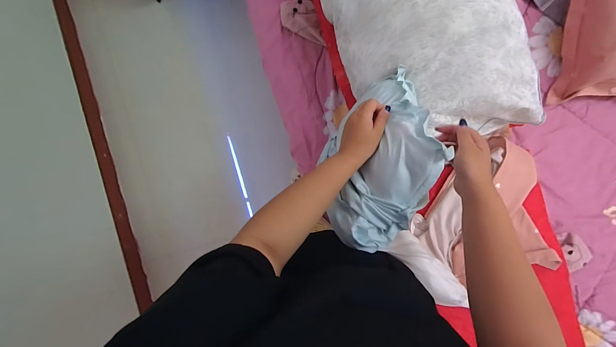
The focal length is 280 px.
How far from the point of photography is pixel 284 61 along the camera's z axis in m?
0.809

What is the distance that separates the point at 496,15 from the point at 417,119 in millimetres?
278

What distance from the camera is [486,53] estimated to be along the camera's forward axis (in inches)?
20.56

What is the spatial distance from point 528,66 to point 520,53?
31 millimetres

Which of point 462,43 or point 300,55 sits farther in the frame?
point 300,55

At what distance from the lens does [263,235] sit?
0.376 meters

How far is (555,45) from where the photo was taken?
28.46 inches

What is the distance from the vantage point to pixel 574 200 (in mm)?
733

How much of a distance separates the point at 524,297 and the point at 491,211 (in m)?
0.106

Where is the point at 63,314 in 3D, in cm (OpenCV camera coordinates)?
(-50.0, 28.8, 56.7)

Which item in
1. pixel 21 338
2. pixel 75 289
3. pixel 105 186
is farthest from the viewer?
pixel 105 186

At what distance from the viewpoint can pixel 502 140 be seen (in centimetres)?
69.3

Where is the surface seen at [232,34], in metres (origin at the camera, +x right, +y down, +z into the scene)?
(-0.502, -0.928, 1.850)

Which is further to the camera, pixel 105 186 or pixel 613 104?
pixel 105 186

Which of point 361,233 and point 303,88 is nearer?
point 361,233

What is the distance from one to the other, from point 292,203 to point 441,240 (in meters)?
0.475

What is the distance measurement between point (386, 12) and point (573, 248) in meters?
0.747

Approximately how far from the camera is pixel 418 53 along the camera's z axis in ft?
1.763

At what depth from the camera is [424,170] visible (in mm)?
401

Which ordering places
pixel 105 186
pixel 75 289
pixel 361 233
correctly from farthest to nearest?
pixel 105 186 > pixel 75 289 > pixel 361 233

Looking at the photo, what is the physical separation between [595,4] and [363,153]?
69.7 centimetres

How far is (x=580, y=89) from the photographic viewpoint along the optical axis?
27.27 inches

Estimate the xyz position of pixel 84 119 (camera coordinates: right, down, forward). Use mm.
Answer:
(-1016, -246, 1260)
